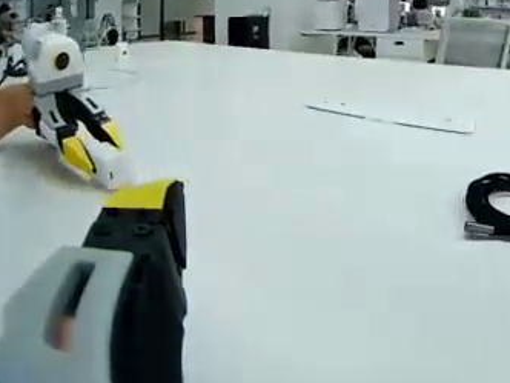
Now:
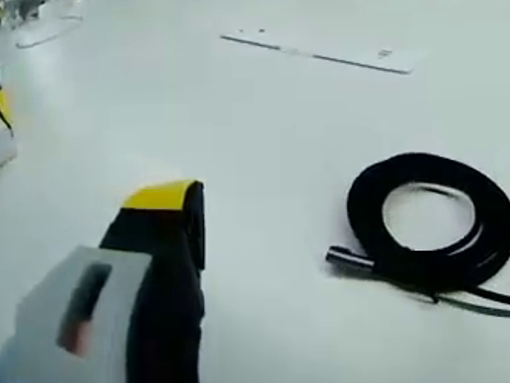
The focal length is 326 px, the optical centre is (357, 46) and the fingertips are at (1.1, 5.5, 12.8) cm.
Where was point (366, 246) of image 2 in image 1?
[483, 221]
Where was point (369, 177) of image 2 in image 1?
[475, 186]
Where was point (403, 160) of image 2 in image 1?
[494, 177]
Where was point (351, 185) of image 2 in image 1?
[466, 191]
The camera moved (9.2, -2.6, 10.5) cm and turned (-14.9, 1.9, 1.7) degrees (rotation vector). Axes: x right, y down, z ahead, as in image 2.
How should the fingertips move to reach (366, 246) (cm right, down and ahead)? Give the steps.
In image 1: (483, 221)
Lens distortion: too large to triangulate
Estimated depth ≈ 13.4 cm
Right of the camera ≈ 0.4 cm
Down from the camera ≈ 9.6 cm
Offset = (right, down, depth) − fingertips = (0.4, 9.6, 13.4) − (1.1, 5.5, 12.8) = (-0.7, 4.1, 0.6) cm
Would the fingertips close on that exact spot? no
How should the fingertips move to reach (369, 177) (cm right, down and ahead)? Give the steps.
In image 1: (475, 186)
Lens distortion: too large to triangulate
Estimated depth ≈ 17.8 cm
Right of the camera ≈ 0.7 cm
Down from the camera ≈ 7.6 cm
Offset = (right, down, depth) − fingertips = (0.7, 7.6, 17.8) − (1.1, 5.5, 12.8) = (-0.4, 2.1, 5.0) cm
Would the fingertips close on that exact spot? no
